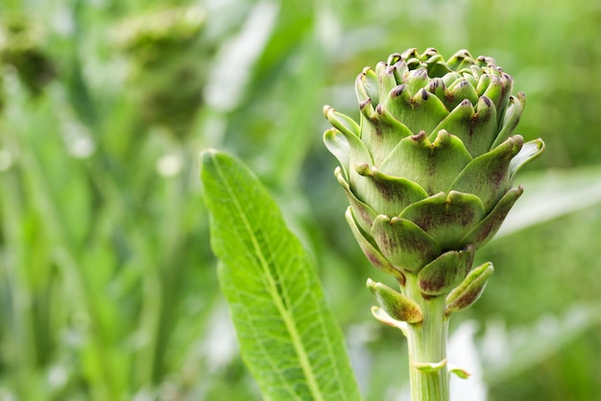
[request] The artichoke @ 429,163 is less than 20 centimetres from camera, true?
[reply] no
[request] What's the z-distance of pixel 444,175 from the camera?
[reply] 44.8 centimetres
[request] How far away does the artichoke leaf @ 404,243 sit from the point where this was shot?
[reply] 45.6 centimetres
